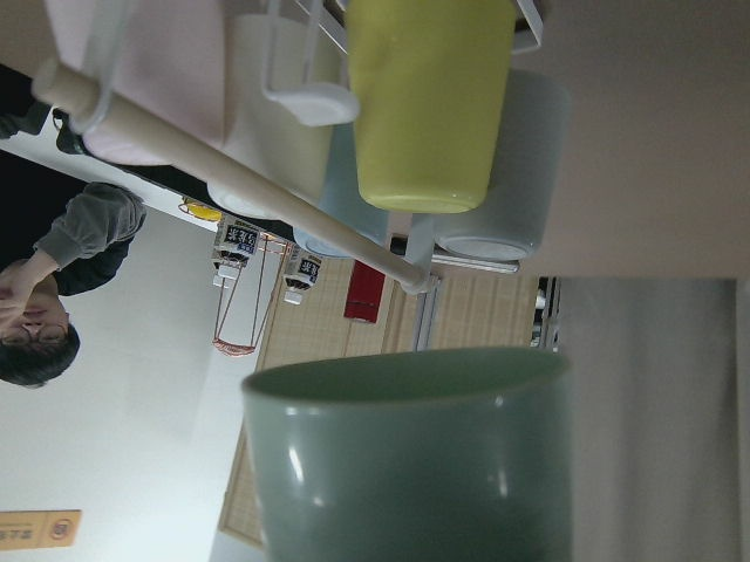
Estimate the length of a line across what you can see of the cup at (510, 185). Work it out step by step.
True span: about 10.1 cm
Edge pixels: (472, 258), (562, 87)
Span in the image = sqrt((562 - 472)^2 + (258 - 87)^2) = 193 px
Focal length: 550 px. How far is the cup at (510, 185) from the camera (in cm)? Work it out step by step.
Depth = focal length * true span / span in the image = 550 * 10.1 / 193 = 28.8 cm
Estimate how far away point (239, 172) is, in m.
0.216
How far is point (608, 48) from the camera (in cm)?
35.5
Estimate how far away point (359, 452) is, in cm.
13.1
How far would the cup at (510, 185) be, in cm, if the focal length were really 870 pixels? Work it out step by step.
Depth = focal length * true span / span in the image = 870 * 10.1 / 193 = 45.5 cm
